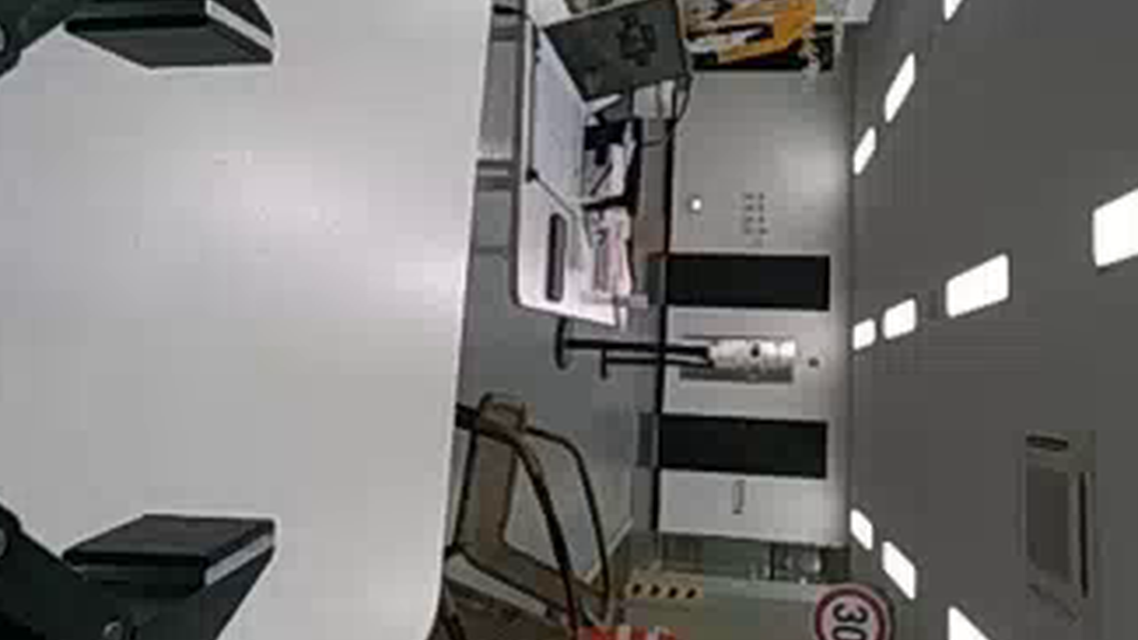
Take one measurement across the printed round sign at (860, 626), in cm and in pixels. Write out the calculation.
True size ~ 44.8 cm
Opposite edges: (814, 626), (891, 626)
Apparent size = 891 - 814 = 77 px
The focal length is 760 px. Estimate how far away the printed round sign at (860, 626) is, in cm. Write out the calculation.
Depth = focal length * true size / apparent size = 760 * 44.8 / 77 = 442.2 cm
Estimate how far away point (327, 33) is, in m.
0.448
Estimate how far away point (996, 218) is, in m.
4.914
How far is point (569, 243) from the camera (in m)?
1.481
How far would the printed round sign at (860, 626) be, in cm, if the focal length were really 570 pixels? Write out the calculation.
Depth = focal length * true size / apparent size = 570 * 44.8 / 77 = 331.6 cm
